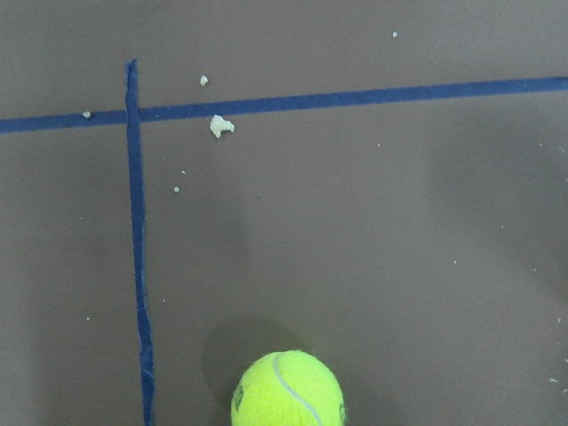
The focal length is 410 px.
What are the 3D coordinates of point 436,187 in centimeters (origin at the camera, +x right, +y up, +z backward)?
(10.5, 1.9, -28.4)

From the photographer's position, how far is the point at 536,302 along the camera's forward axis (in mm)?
282

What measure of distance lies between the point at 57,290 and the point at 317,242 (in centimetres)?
18.7

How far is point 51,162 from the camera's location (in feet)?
0.957

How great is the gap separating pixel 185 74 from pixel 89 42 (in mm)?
73

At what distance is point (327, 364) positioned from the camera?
286 millimetres

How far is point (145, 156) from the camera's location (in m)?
0.290

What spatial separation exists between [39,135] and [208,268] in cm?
15.3

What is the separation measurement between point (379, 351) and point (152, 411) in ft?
0.540

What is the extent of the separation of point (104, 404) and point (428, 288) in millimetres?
241

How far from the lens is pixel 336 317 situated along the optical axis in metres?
0.286

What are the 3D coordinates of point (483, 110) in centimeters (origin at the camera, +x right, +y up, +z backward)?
(13.7, 7.2, -28.3)

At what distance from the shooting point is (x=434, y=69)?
0.933 feet

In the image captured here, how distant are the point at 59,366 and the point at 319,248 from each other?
0.203 metres

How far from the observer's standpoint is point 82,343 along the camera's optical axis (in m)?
0.291

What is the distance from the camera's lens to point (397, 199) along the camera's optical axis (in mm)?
285

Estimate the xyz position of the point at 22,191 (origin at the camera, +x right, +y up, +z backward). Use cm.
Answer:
(-18.6, 1.7, -29.2)

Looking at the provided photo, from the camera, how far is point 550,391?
0.281m
